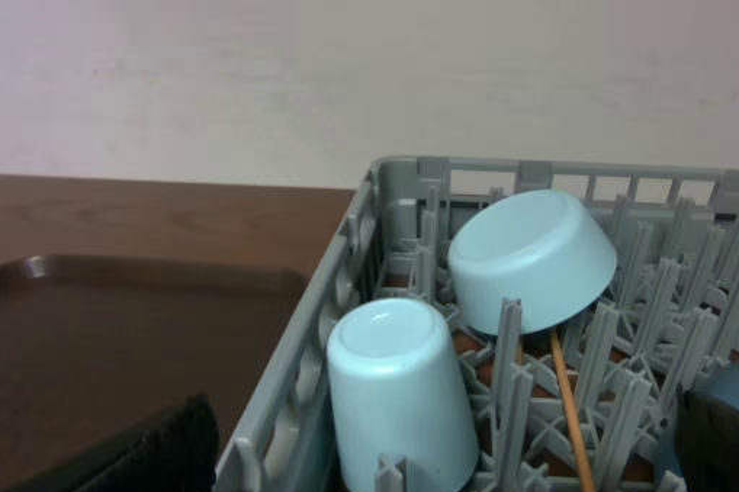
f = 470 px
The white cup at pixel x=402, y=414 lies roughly 0.112 m from the fingertips.
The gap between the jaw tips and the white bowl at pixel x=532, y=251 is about 0.198 m.
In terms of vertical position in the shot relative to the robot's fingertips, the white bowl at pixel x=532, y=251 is further up.
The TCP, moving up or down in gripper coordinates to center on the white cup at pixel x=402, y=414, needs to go 0.073 m down.
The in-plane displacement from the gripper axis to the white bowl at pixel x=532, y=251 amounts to 0.056 m to the right and 0.041 m down.
